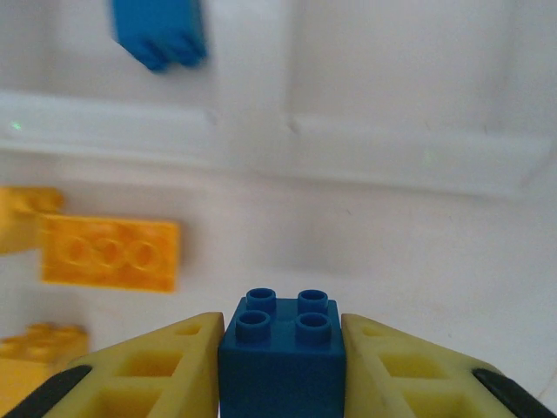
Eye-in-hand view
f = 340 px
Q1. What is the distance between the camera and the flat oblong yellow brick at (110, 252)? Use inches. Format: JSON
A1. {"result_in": 6.1}

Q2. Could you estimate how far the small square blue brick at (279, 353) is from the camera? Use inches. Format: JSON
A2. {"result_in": 3.2}

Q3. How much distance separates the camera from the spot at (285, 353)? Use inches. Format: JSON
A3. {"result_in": 3.2}

